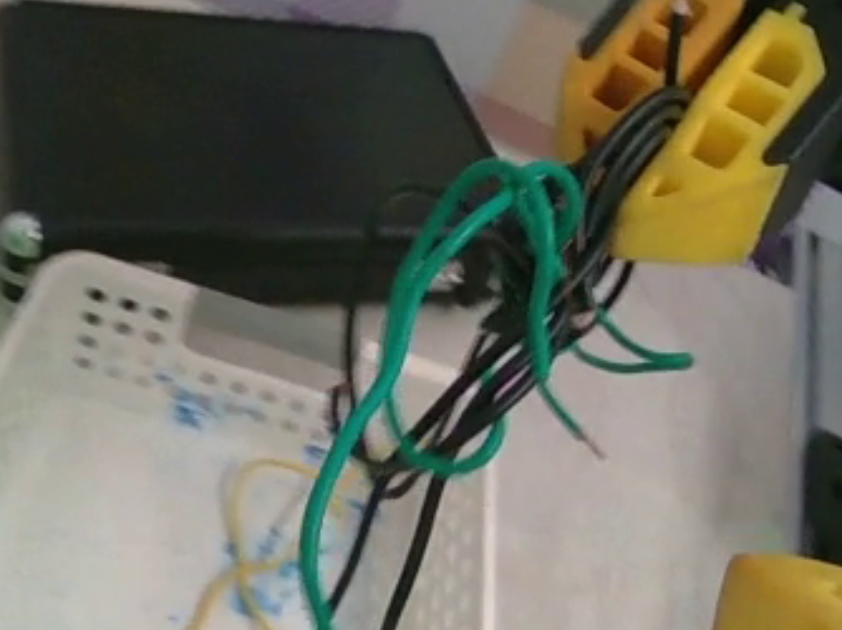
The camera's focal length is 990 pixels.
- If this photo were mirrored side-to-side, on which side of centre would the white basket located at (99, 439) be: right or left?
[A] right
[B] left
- [A]
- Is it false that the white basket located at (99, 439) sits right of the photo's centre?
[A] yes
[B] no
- [A]
